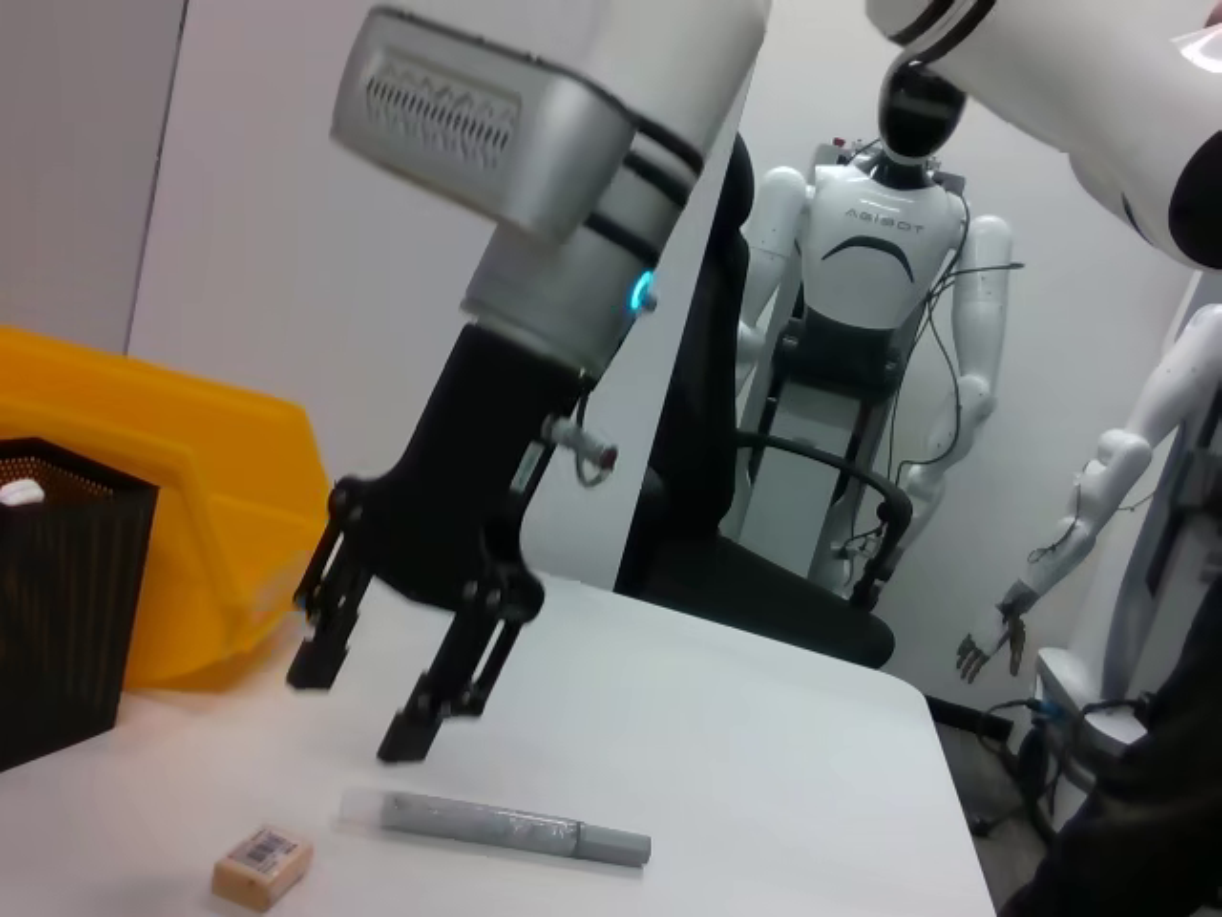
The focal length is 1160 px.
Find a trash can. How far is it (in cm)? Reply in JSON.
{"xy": [73, 549], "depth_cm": 44.4}
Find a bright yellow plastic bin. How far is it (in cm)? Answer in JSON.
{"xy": [231, 453], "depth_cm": 63.8}
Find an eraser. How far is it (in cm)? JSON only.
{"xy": [270, 860], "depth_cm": 41.4}
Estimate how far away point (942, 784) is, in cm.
66.4
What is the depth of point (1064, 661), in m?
2.856
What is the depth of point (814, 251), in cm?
241.6
